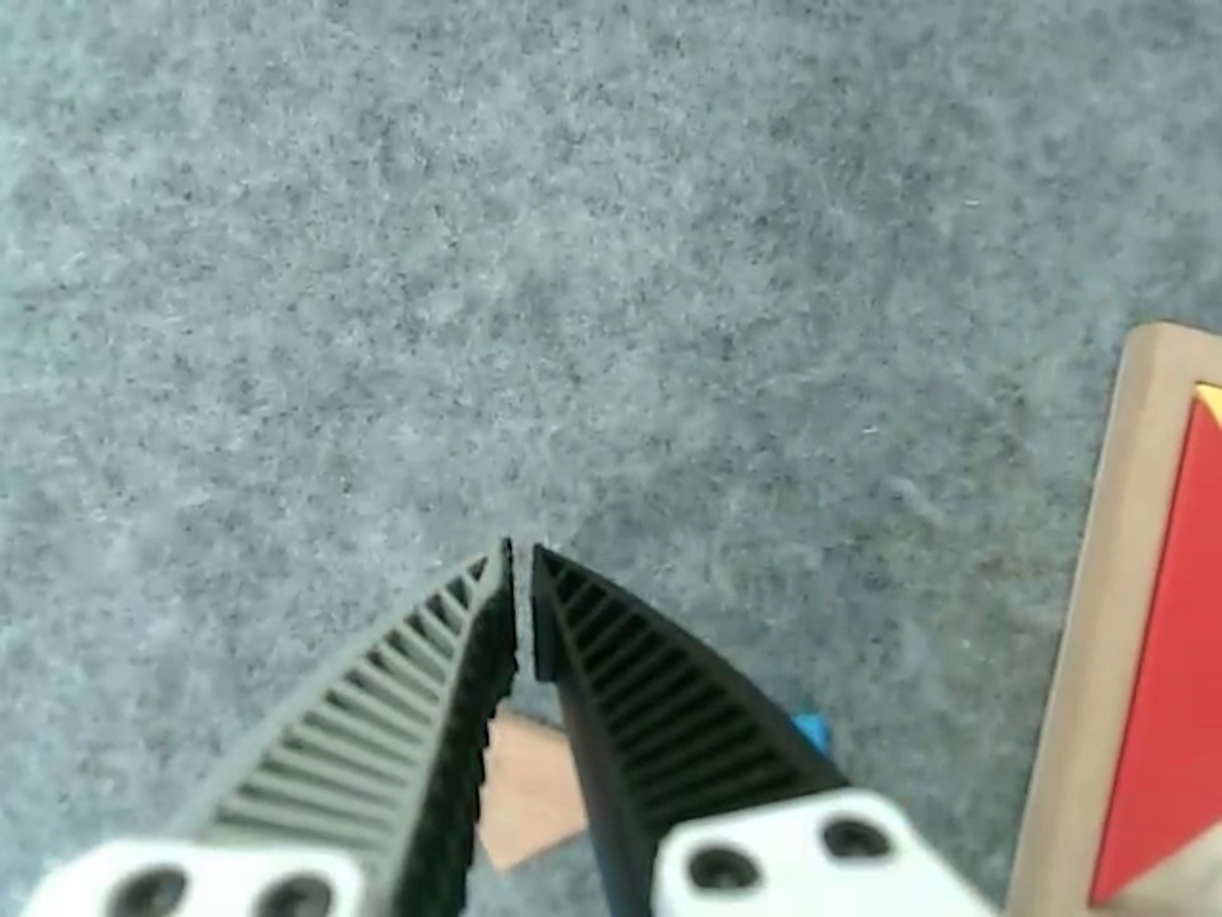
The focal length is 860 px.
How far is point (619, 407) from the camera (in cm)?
16.5
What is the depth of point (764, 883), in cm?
7.0
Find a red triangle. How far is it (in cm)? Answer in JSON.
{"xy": [1169, 772], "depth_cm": 16.0}
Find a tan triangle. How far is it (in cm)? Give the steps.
Position in the image: (531, 807)
Opposite edges: (532, 721), (532, 854)
Apparent size = 854 - 721 = 133 px
Actual size ≈ 2.2 cm
Distance from the camera = focal length × actual size / apparent size = 860 × 2.2 / 133 = 14.2 cm
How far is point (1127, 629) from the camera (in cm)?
16.4
